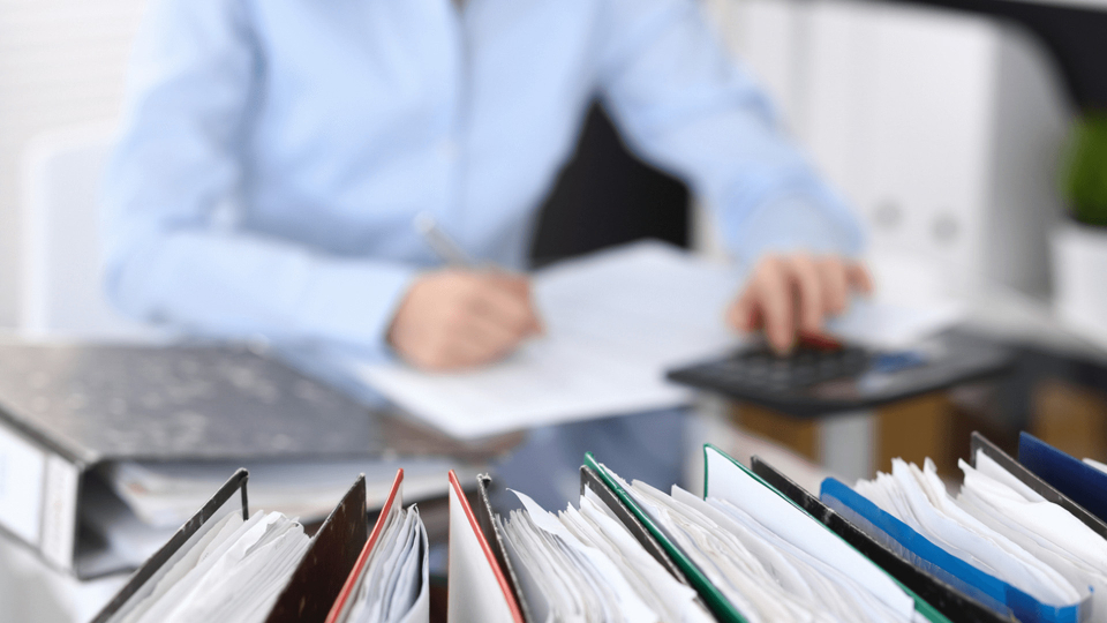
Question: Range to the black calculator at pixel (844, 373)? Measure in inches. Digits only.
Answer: 30.0

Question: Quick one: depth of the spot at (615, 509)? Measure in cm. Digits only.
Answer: 43.7

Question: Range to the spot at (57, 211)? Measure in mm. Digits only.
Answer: 968

